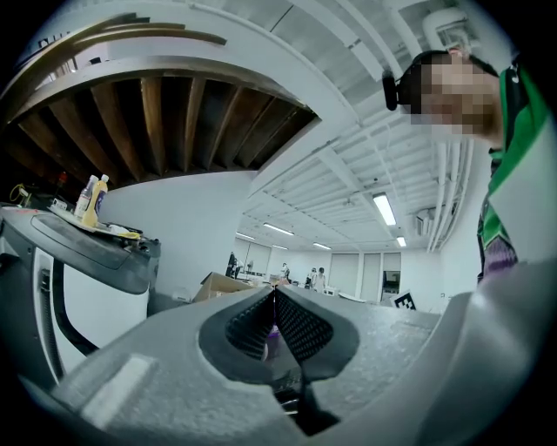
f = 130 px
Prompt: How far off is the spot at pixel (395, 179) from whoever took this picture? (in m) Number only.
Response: 1.542

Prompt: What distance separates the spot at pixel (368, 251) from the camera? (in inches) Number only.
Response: 171.6

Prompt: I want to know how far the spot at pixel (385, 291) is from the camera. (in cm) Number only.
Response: 407.7

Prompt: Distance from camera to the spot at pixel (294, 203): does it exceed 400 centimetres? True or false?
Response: False

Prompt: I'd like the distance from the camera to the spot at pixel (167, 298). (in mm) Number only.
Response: 1127

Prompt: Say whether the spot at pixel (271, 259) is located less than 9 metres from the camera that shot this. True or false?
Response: True

